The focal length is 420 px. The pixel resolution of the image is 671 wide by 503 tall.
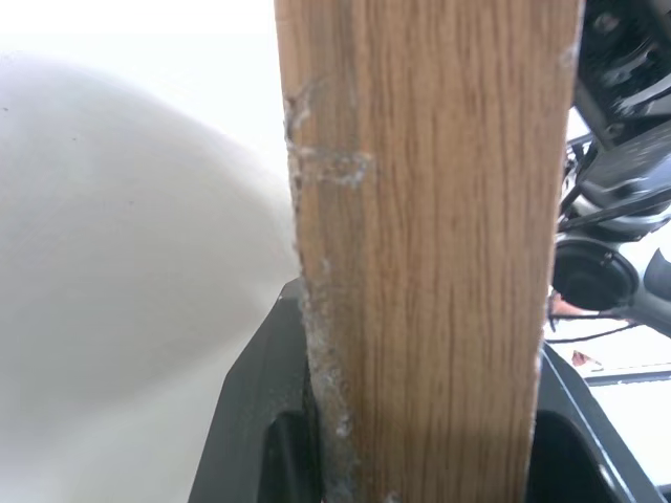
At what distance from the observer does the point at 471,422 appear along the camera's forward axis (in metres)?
0.058

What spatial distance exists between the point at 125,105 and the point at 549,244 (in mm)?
179

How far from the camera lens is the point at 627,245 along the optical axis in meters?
0.292

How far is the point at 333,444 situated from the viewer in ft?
0.205

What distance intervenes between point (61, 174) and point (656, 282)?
372 mm

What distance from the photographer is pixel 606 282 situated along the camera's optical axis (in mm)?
305

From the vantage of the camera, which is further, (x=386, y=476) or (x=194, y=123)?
(x=194, y=123)

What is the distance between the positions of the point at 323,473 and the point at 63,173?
14.4cm

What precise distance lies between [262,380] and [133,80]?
0.169 m

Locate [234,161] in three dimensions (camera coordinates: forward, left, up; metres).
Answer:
(0.217, 0.053, 0.048)

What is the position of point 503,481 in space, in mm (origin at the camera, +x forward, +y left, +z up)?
(60, -25, -34)

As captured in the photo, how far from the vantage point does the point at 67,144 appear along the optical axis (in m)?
0.153

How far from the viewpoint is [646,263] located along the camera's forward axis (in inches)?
11.73

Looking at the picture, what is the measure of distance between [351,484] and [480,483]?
1.9 centimetres

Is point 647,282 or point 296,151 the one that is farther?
point 647,282

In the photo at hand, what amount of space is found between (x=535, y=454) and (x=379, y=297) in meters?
0.037

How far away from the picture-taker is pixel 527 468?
0.061m

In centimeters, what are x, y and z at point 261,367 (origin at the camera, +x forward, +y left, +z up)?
(6.8, 1.2, -1.9)

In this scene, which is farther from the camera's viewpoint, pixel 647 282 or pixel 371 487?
pixel 647 282

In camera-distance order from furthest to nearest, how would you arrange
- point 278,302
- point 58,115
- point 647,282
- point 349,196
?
point 647,282
point 58,115
point 278,302
point 349,196

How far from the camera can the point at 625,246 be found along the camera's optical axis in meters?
0.293

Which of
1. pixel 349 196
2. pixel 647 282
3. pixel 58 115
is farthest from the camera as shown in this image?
pixel 647 282

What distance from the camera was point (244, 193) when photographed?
0.219m
